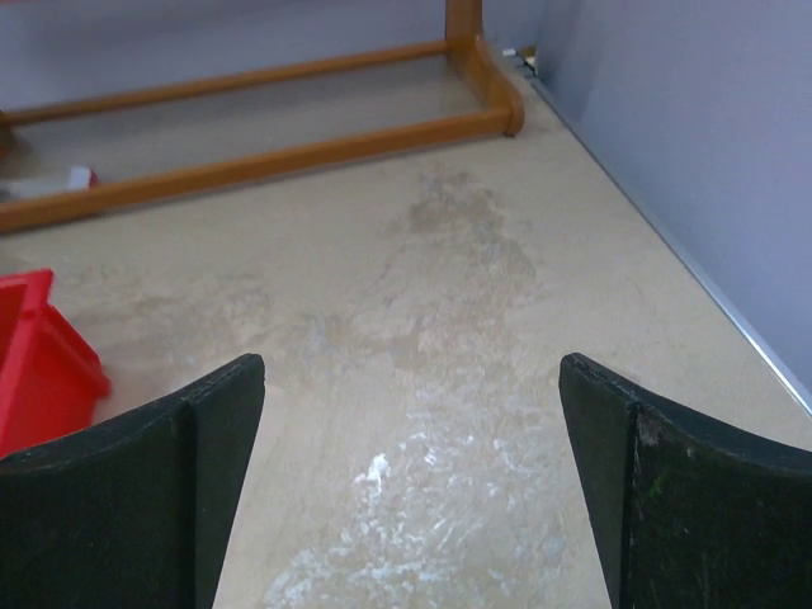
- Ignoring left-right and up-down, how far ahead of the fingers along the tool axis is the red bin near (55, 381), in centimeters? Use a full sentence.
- The remaining forward travel before the fingers are even with the red bin near (55, 381) is 5.0 centimeters.
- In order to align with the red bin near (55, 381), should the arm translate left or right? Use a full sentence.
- To line up with the red bin near (55, 381), the gripper must shift left.
